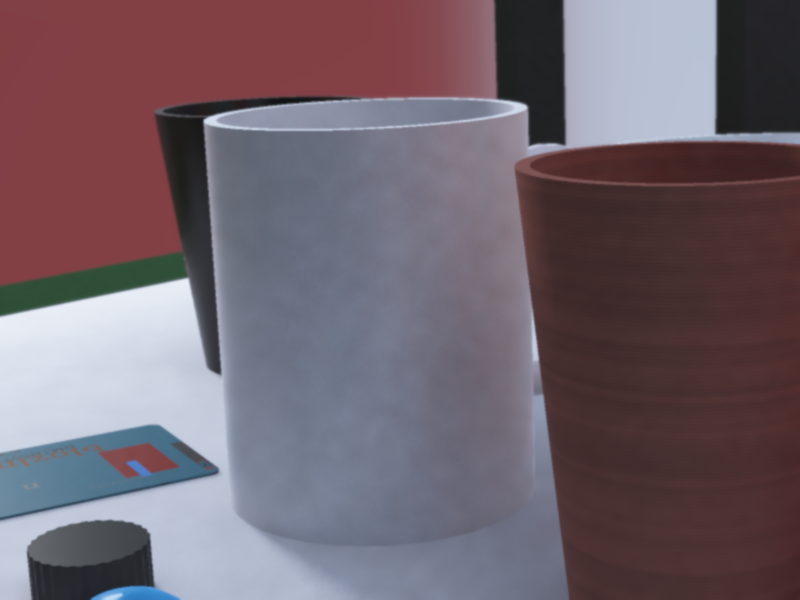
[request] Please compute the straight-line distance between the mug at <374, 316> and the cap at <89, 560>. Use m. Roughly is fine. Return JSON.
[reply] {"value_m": 0.08}
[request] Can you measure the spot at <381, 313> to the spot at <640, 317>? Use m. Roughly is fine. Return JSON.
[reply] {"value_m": 0.09}
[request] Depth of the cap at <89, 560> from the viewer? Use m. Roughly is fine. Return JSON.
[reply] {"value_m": 0.31}
